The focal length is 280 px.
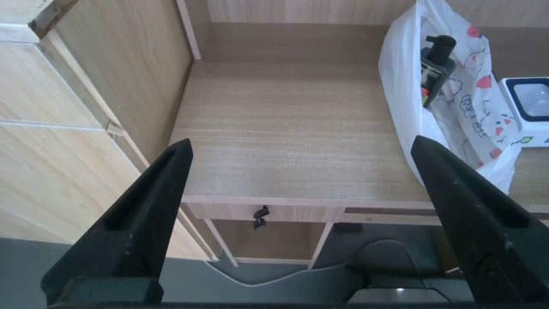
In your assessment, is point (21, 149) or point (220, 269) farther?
point (220, 269)

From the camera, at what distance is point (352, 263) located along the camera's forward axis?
1.042 meters

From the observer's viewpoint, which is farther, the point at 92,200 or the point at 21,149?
the point at 92,200

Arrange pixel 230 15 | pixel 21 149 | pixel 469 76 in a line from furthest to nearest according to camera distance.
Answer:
1. pixel 230 15
2. pixel 469 76
3. pixel 21 149

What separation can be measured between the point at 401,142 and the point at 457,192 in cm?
39.8

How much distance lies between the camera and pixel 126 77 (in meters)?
0.392

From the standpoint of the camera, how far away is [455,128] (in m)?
0.497

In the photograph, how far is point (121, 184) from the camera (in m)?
0.505

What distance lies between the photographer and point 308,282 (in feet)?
3.300

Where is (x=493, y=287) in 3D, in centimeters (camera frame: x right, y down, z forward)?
(6.3, 3.6, 8.0)

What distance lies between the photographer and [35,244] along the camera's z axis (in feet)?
3.778

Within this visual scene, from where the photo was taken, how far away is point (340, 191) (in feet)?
1.431

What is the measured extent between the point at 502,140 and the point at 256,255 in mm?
756

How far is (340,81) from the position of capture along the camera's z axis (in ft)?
1.866

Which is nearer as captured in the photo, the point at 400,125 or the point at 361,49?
the point at 400,125

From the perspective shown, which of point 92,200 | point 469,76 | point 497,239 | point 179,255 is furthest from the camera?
point 179,255

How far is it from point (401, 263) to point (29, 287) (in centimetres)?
138.0

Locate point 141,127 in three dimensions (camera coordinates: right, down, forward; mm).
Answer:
(-203, -51, 442)

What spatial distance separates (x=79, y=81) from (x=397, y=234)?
112.3 centimetres

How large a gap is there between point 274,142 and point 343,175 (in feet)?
0.413

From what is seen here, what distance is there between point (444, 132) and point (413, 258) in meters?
0.726

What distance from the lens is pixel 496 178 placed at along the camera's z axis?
360mm

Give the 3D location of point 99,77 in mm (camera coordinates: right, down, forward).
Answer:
(-207, -99, 339)
